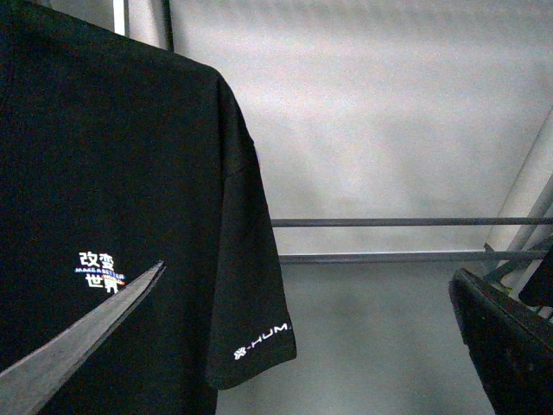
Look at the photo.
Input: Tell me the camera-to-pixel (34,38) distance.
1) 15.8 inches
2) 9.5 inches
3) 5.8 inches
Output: 2
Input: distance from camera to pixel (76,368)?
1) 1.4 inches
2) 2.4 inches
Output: 2
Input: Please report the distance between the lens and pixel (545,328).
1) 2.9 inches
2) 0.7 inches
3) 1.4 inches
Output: 1
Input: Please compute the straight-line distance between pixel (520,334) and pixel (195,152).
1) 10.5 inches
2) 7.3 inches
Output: 1
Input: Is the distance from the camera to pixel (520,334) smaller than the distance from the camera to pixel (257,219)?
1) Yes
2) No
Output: 1
